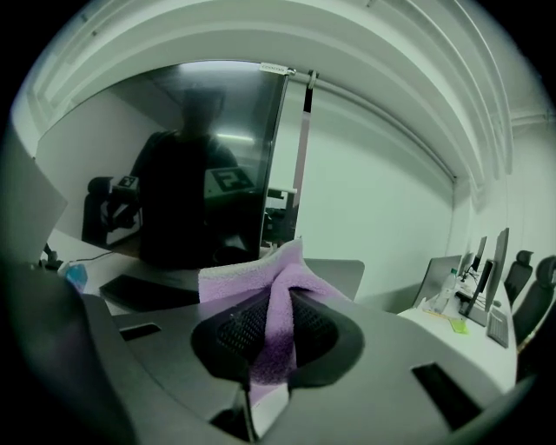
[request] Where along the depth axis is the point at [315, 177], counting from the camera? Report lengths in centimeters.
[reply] 52.5 centimeters
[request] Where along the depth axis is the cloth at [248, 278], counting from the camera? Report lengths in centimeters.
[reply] 10.2 centimeters
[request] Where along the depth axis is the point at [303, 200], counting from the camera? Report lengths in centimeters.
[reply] 52.9 centimeters
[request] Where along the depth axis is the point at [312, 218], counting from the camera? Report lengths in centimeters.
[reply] 54.1 centimeters
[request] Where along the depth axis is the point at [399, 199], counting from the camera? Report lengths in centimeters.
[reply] 60.7 centimeters
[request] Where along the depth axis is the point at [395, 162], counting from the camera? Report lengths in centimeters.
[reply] 58.3 centimeters
